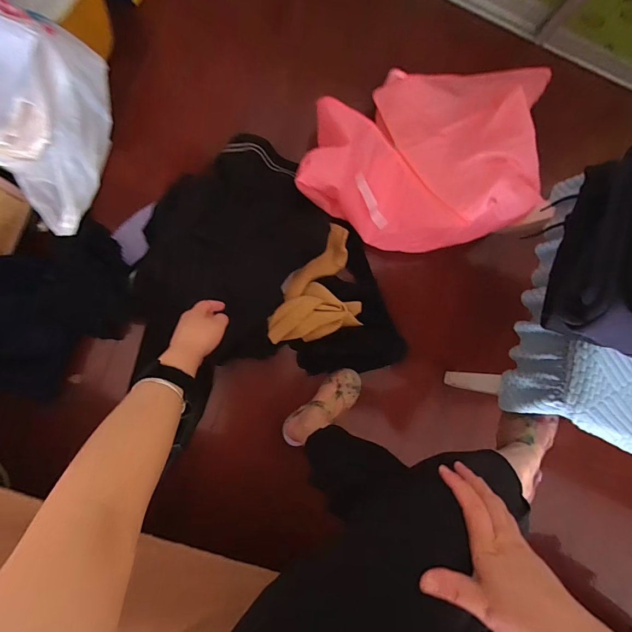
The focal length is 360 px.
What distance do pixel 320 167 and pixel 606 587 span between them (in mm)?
2322

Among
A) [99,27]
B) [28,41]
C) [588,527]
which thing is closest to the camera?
[28,41]

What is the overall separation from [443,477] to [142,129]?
100.7cm

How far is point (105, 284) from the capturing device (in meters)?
0.749

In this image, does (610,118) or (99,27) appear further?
(610,118)

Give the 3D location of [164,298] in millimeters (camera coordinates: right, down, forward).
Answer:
(-322, -37, 760)

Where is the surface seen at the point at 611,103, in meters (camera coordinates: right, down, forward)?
(0.758, -0.547, 0.919)

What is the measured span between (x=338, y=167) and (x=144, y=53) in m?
0.572

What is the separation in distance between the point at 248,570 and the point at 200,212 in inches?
25.14

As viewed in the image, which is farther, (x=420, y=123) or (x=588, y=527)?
(x=588, y=527)

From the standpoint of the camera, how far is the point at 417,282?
3.390ft

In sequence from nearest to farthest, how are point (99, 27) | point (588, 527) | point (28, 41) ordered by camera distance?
1. point (28, 41)
2. point (99, 27)
3. point (588, 527)

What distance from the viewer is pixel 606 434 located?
0.523m

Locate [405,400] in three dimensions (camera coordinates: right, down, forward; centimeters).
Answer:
(26.0, 24.6, 104.3)

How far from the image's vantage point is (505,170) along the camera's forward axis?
78.3 centimetres

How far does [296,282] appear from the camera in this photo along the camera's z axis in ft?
2.724

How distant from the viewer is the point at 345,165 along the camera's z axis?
0.771 metres

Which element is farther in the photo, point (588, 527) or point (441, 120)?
point (588, 527)

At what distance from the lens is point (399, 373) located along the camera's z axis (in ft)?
3.448

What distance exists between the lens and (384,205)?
86.2 centimetres

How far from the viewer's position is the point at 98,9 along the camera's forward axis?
0.724 meters

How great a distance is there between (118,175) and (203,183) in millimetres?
313

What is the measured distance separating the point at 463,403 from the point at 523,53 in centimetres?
101.2
